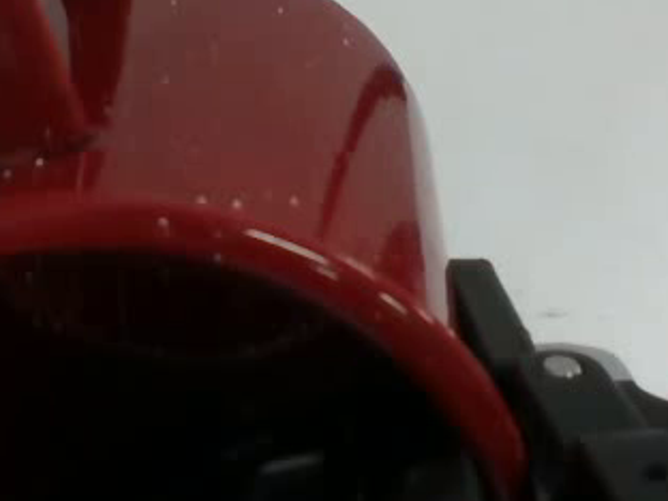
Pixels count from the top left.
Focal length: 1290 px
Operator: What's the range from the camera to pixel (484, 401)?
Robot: approximately 13.5 centimeters
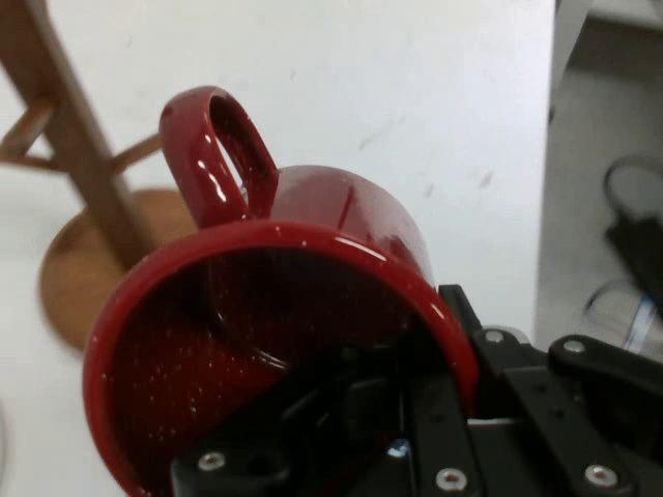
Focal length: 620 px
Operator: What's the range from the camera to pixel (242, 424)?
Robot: approximately 12.0 centimeters
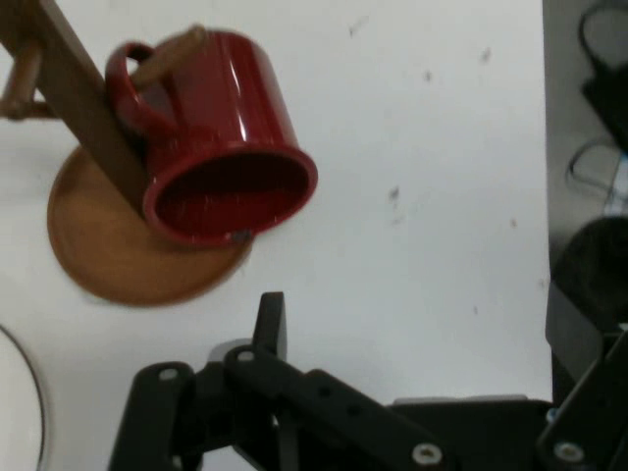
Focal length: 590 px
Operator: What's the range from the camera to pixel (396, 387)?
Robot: approximately 38.9 centimeters
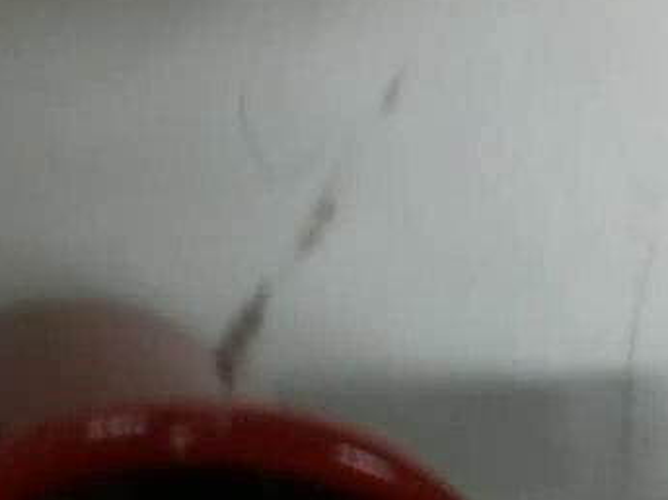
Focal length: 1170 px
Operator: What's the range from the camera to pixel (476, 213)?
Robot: approximately 20.9 centimeters
